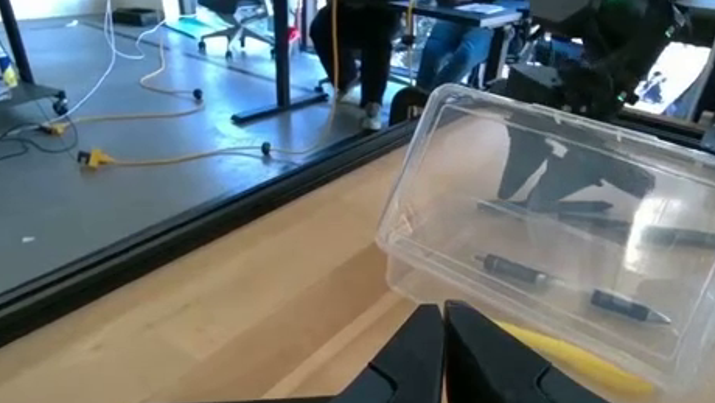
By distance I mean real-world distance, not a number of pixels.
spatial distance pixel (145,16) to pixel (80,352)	4.65 m
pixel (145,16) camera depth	4.36 m
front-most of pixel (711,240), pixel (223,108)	pixel (711,240)
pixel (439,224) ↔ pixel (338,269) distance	0.11 m
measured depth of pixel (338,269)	0.38 m
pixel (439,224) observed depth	0.31 m
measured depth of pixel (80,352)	0.30 m
